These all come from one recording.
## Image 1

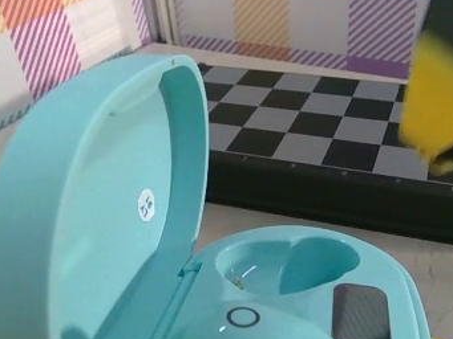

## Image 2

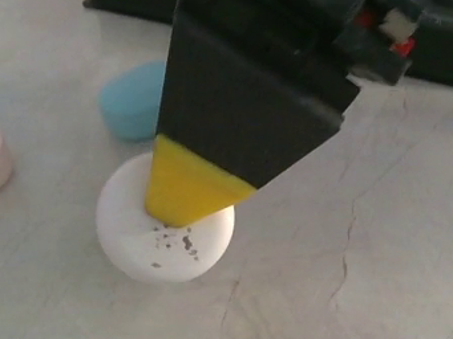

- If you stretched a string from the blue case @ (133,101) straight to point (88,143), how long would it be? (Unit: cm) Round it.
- approx. 4 cm
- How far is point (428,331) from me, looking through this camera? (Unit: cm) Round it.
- approx. 23 cm
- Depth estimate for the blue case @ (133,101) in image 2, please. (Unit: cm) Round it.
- approx. 31 cm
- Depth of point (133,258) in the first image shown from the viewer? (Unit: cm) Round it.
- approx. 9 cm
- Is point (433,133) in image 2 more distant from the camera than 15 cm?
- yep
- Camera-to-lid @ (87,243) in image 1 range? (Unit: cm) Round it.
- approx. 7 cm
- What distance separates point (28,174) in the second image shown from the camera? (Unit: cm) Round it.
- approx. 31 cm
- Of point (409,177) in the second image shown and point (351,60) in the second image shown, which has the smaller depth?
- point (351,60) in the second image shown
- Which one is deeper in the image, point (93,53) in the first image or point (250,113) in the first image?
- point (93,53) in the first image
